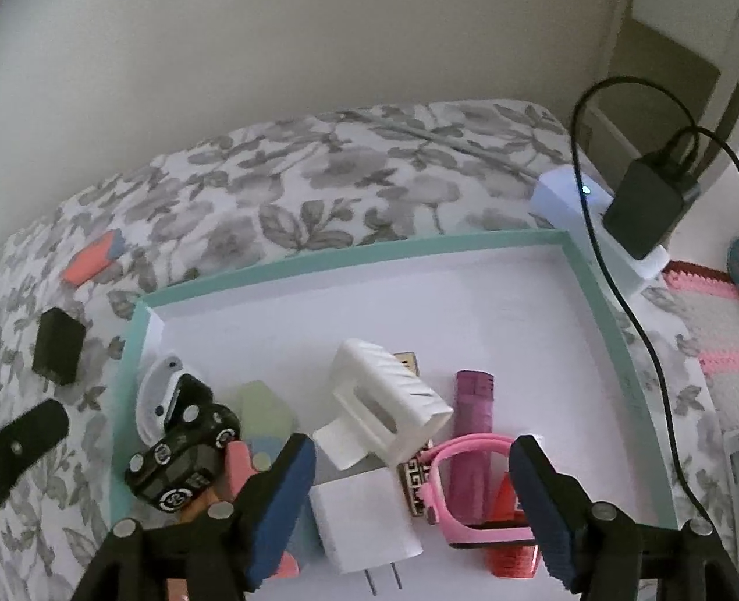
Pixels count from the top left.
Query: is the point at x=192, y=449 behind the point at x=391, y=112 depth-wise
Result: No
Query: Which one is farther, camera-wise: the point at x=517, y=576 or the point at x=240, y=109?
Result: The point at x=240, y=109
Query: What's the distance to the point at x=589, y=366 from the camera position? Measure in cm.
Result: 18.3 centimetres
